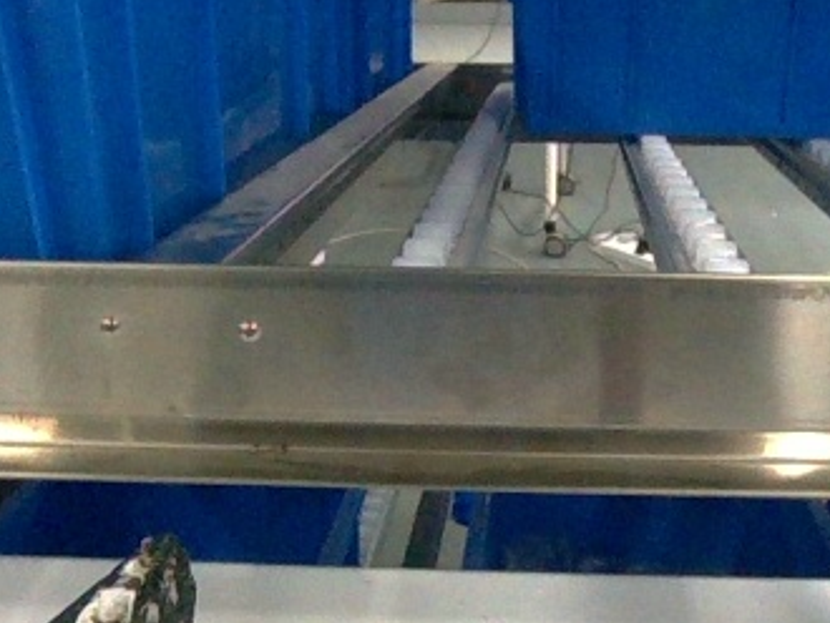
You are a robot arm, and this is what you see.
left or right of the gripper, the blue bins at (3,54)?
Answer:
left
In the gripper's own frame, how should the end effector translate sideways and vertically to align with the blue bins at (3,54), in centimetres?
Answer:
19.8 centimetres left, then 2.9 centimetres down
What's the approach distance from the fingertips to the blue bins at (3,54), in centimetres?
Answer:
29.9 centimetres
